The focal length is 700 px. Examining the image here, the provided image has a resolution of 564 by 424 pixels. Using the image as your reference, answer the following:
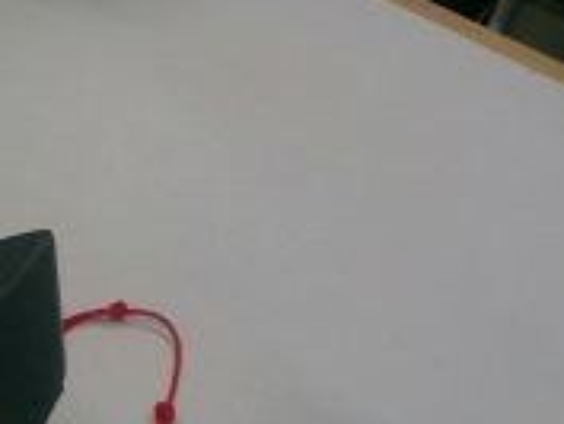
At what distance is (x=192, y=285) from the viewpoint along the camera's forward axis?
7.91 inches

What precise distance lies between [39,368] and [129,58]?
0.753ft

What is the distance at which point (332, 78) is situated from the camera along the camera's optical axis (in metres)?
0.334

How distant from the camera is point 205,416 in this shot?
0.549ft

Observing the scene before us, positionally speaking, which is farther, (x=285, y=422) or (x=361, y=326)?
(x=361, y=326)

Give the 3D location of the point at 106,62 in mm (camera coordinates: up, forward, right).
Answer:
(62, 288, -73)

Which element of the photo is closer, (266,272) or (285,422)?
(285,422)

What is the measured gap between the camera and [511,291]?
24.2 centimetres

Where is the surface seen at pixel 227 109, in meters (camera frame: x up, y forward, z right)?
(0.042, 0.285, -0.022)

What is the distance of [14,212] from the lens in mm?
203

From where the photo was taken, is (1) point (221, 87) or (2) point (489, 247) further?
(1) point (221, 87)

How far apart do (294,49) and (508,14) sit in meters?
1.461

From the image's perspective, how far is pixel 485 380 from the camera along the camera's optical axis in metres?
0.204

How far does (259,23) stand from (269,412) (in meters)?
0.240

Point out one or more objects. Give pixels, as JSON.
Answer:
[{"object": "bracelet", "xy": [160, 416]}]

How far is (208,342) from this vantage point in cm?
18.6

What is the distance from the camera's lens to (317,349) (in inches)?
7.67

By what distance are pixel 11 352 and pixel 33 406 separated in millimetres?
10
